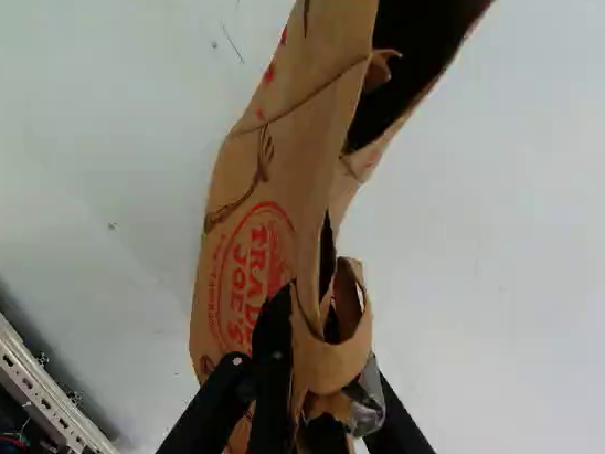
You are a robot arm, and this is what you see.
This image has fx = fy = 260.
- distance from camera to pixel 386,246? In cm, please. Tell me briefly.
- Looks like 49.9cm.
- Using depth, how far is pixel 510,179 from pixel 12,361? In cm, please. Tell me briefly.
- Somewhere around 91.3cm.
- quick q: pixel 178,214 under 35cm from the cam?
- No
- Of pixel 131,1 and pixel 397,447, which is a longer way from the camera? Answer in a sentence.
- Pixel 131,1 is deeper.
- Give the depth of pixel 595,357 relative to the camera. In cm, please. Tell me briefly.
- About 62.1cm from the camera.
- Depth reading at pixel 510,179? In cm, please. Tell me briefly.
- About 49.5cm from the camera.
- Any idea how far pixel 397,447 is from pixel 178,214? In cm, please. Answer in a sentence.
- The distance is about 44.5cm.
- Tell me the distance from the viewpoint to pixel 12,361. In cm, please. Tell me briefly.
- 39.2cm or so.
